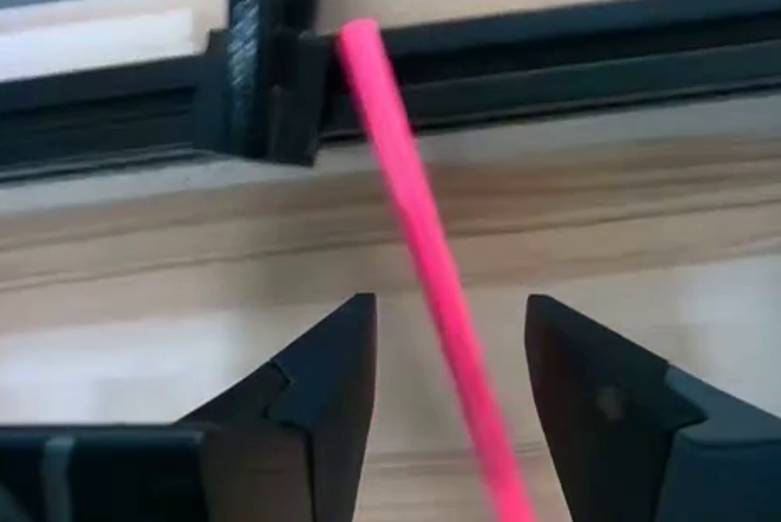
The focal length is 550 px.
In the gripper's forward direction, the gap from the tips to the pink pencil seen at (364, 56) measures 1.5 centimeters.
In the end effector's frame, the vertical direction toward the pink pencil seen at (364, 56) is up.
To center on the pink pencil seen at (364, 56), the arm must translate left.
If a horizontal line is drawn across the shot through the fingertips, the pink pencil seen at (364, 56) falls above it.
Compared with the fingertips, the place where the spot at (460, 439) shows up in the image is lower.
